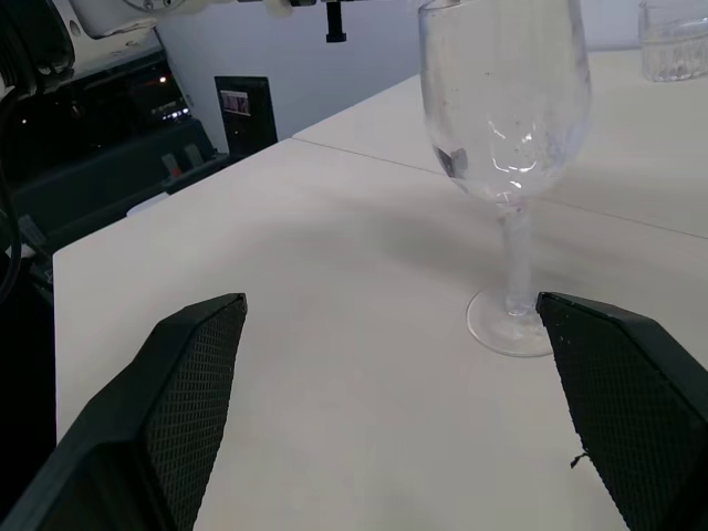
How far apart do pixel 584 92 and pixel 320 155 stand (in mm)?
463

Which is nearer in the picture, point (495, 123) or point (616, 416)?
point (616, 416)

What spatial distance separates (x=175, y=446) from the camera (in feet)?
0.211

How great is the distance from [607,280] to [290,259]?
0.805 feet

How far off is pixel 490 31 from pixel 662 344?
0.434 ft

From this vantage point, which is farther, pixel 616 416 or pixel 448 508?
pixel 448 508

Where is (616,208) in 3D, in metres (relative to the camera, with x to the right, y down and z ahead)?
(0.198, -0.046, 0.320)

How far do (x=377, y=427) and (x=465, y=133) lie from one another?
15.0 cm

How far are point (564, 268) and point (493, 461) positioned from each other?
0.482 ft

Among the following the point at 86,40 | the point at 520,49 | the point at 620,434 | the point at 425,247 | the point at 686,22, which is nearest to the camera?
the point at 620,434

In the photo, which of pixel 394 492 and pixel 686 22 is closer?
pixel 394 492

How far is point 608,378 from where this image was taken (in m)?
0.076

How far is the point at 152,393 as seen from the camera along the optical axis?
61 mm

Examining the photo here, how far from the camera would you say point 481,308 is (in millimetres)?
274

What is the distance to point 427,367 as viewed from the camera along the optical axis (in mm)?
250

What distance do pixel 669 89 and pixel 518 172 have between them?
41.7 cm

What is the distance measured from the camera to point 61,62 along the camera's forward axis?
0.261 metres

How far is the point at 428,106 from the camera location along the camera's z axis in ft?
0.614

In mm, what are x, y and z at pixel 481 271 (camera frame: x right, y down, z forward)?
(92, 1, 305)

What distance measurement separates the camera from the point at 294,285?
355 mm

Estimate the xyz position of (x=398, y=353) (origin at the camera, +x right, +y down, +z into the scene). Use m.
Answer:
(0.030, 0.050, 0.265)

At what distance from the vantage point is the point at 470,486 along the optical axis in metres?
0.189

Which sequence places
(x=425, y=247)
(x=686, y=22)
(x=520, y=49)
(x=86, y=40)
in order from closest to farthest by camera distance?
(x=520, y=49)
(x=86, y=40)
(x=425, y=247)
(x=686, y=22)
